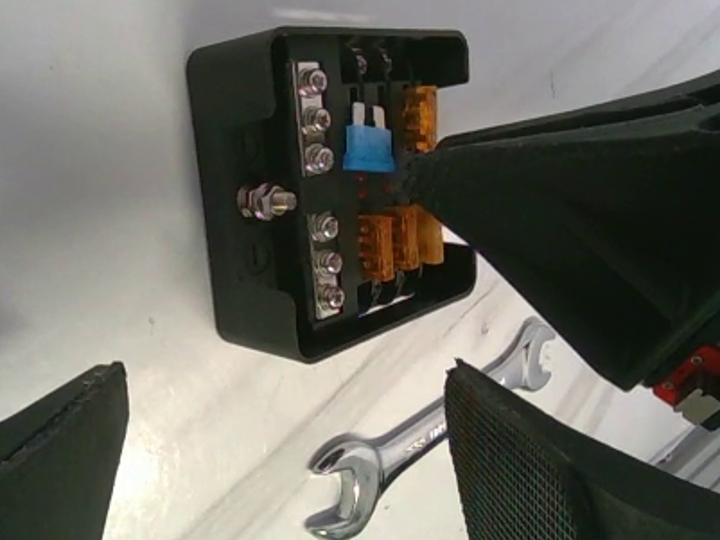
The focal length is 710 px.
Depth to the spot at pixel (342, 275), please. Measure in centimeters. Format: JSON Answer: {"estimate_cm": 20.0}
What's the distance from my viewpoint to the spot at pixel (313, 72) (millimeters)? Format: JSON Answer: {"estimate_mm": 182}
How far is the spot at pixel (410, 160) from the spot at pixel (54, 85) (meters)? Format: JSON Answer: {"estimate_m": 0.107}
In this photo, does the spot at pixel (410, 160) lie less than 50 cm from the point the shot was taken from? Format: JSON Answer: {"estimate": true}
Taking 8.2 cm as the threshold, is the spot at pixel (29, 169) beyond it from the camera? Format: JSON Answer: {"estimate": true}
